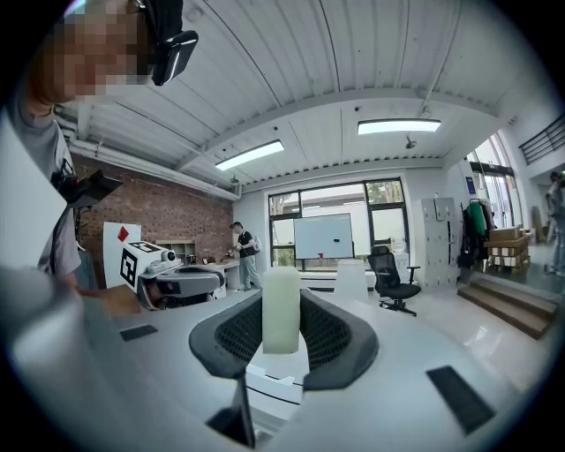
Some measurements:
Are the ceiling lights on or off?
The ceiling lights are on.

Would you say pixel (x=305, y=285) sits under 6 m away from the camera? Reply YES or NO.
YES.

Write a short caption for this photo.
A wide fisheye view from a gripper in a bright workshop with a brick wall, a whiteboard and a few people.

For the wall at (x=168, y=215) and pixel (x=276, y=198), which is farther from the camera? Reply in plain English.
Pixel (x=276, y=198), by depth.

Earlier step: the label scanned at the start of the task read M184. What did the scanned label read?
M184

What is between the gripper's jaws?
A pale, upright block-like object is between the gripper's jaws.

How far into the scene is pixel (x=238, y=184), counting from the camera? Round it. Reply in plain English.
That's 3.6 m.

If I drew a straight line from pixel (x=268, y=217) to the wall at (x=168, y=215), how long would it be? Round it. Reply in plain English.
My estimate is 2.4 m.

